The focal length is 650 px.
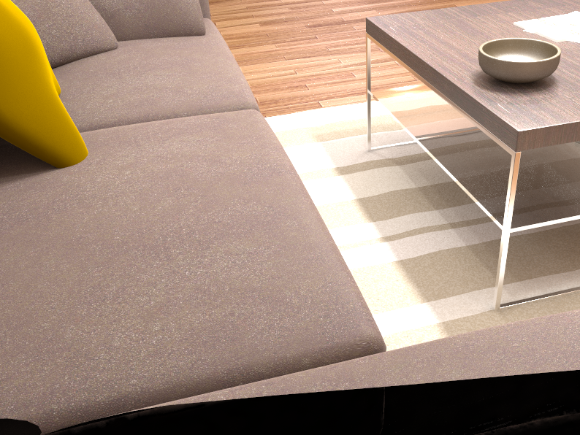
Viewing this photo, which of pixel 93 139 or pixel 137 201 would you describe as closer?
pixel 137 201

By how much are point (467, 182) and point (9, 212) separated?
1237mm

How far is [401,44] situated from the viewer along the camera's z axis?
7.01 ft

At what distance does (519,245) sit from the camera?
2.06 m

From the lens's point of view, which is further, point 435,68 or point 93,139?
point 435,68

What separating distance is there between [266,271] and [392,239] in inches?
43.9

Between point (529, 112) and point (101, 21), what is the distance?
1380 mm

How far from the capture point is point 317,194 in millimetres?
2439

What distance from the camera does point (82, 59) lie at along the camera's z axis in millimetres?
2108

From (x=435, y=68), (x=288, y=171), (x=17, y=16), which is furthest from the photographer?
(x=435, y=68)

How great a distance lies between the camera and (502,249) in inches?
66.6

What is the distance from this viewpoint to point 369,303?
6.15ft

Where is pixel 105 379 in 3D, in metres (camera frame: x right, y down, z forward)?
(-0.26, 0.23, 0.92)

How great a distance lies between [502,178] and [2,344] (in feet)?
4.72

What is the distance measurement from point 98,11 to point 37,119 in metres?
0.91

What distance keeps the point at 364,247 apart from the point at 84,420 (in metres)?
1.34

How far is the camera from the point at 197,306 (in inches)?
40.5

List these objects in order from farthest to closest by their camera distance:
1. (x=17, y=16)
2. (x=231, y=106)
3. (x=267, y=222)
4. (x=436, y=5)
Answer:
(x=436, y=5) → (x=231, y=106) → (x=17, y=16) → (x=267, y=222)

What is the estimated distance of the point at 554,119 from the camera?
1553 millimetres

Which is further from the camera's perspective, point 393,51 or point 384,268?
point 393,51

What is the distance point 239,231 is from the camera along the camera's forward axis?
120 centimetres

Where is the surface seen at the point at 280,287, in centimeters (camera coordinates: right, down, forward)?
(-2, 11, 106)

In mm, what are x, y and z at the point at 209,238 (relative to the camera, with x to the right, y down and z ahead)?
(-145, 38, 1176)
